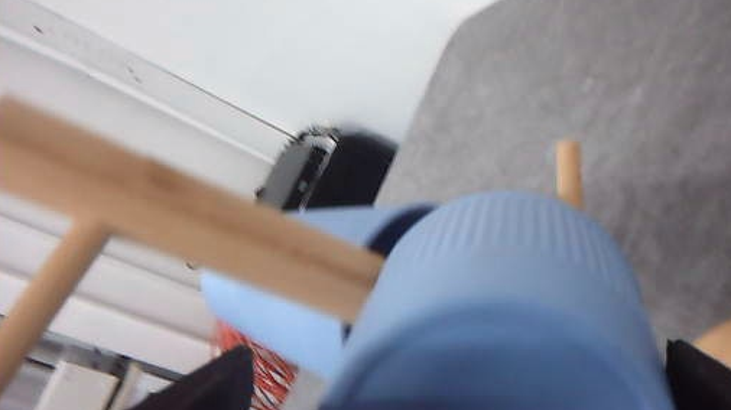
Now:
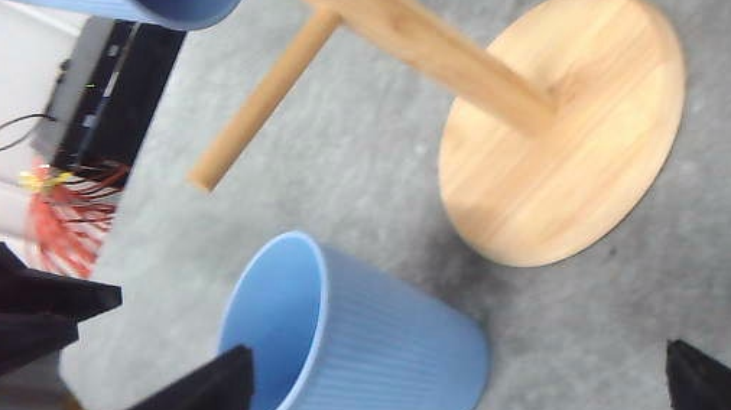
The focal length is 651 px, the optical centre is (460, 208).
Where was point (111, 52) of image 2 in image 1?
[299, 189]
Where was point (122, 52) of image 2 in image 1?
[307, 189]
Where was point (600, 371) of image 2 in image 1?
out of view
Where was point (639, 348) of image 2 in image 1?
out of view
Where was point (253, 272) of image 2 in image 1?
out of view
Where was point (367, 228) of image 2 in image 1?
out of view
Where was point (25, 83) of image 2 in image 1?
hidden
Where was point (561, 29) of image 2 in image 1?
out of view
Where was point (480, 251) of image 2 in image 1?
out of view
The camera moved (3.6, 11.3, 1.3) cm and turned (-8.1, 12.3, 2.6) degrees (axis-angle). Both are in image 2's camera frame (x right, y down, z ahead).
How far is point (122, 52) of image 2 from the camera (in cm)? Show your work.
Match in image 1: (307, 189)
Lens distortion: small
Corrected for the turn = (307, 189) rotated by (8.1, -12.3, -2.6) degrees = (142, 101)
Parallax in y = 101 - 52 = 49 px
Pixels from centre = 101 - 208 = -107 px
Depth = (focal length * move down - pixels from centre * move ahead) / parallax = (651 * 11.3 - (-107) * 1.3) / 49 = (7356.3 - (-139.1)) / 49 = 7495.4 / 49 = 153.0 cm
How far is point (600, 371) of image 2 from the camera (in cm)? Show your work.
Match in image 1: out of view, so can't triangulate
Estimated depth ≈ 27.8 cm
